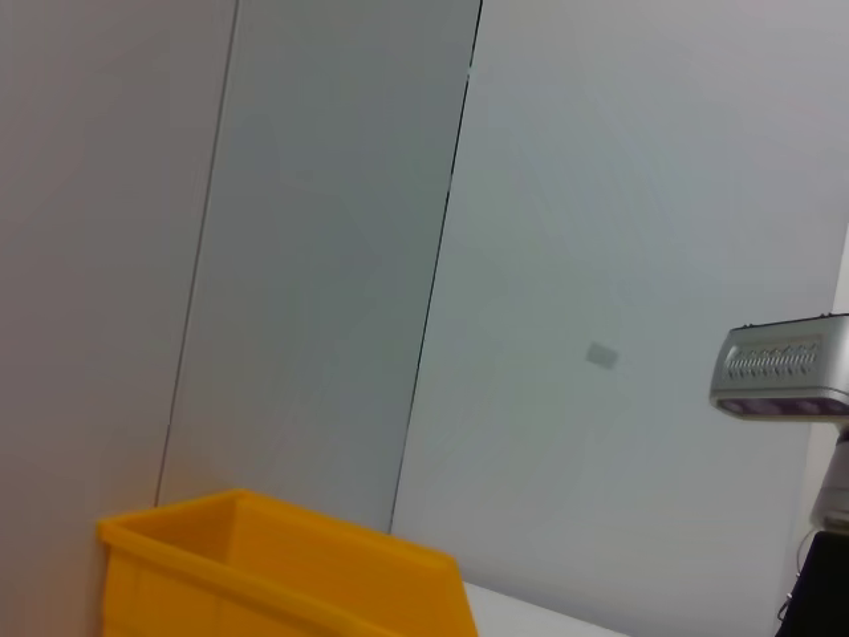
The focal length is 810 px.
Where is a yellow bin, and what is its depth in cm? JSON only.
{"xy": [216, 543], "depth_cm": 59.7}
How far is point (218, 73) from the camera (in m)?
0.53
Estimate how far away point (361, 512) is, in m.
0.87
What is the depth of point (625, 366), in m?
0.86
